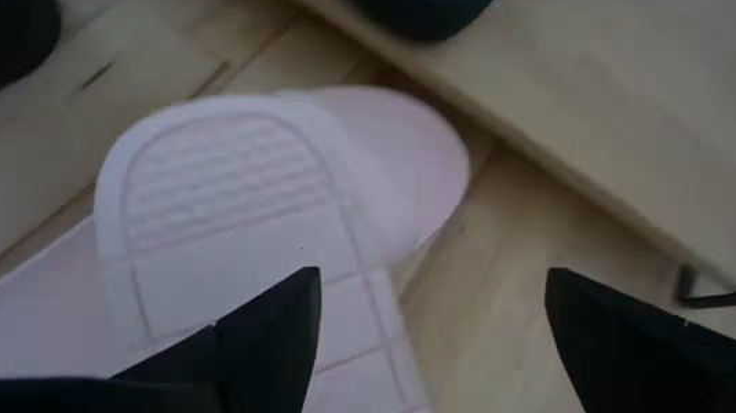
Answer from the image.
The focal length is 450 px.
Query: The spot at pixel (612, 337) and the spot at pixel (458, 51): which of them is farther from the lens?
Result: The spot at pixel (458, 51)
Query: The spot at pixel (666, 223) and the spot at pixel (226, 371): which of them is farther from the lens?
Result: The spot at pixel (666, 223)
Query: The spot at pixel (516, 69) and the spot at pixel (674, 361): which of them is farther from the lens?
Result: The spot at pixel (516, 69)
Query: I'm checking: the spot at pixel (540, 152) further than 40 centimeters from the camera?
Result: No
